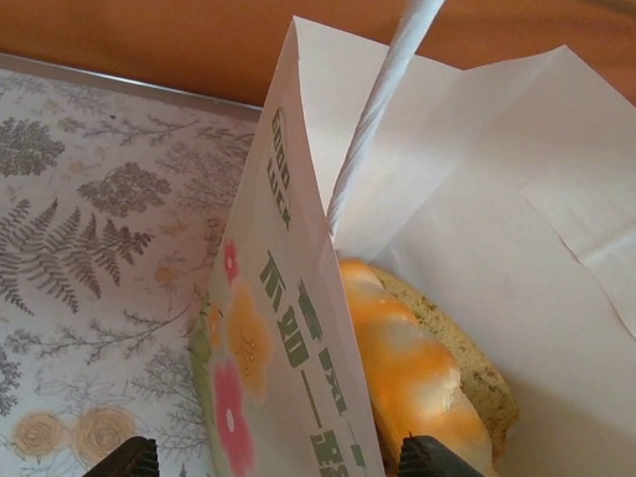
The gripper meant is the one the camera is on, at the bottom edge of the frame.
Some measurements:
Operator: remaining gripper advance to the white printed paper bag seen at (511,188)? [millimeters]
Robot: About 137 mm.
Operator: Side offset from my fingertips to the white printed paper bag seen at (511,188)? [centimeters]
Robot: 10.1 cm to the right.
